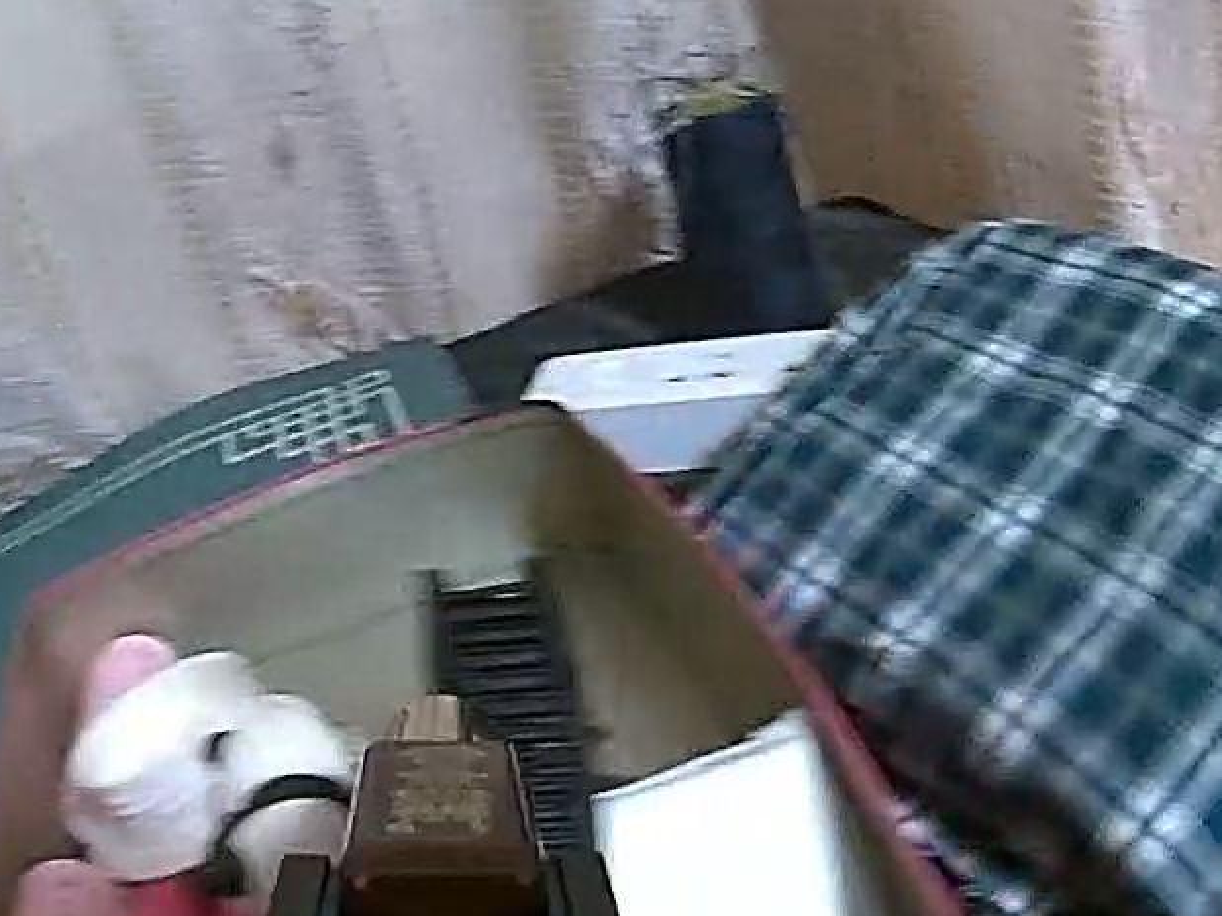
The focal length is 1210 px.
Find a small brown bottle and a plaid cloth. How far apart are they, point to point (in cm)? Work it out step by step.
Small brown bottle: pixel (440, 875), depth ≈ 11.0 cm
Plaid cloth: pixel (1105, 530), depth ≈ 23.2 cm
Offset in the image plane ≈ 15.0 cm
Depth offset = 23.2 - 11.0 = 12.2 cm
Distance = √(offset in the image plane² + depth offset²) = √(15.0² + 12.2²) = 19.3 cm
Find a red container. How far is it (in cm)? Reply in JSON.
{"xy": [299, 575], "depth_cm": 38.0}
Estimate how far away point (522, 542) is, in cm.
38.6
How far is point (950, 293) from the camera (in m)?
0.308
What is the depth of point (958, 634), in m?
0.245
